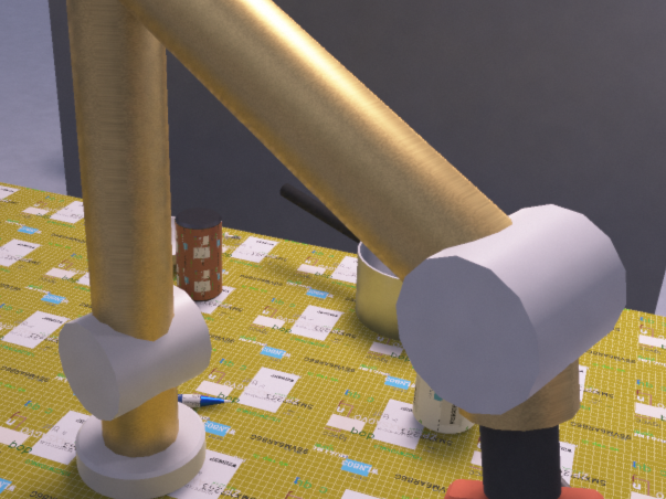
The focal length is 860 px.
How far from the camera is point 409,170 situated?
0.551m

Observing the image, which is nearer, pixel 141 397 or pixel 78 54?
pixel 78 54

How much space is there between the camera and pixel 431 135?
5.309ft

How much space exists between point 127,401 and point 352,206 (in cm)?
36.6

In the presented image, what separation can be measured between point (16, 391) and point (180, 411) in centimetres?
22.3

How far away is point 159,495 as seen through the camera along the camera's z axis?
0.871 metres

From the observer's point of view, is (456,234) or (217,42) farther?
(217,42)

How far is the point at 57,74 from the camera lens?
6.039 feet

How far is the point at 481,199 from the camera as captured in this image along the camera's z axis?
0.553 metres

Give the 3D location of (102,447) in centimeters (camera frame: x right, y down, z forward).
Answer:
(-24.0, 20.6, 88.8)

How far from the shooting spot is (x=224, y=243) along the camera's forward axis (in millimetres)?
1399

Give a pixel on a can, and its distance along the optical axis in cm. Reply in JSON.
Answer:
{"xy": [199, 253], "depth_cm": 118.9}

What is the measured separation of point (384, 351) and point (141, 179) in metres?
0.499

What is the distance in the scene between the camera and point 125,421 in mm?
857

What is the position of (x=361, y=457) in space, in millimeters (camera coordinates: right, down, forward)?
(32, 230, 948)

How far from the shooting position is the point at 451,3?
59.26 inches

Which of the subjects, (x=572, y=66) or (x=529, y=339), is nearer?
(x=529, y=339)

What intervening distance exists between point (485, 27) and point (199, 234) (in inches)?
26.29
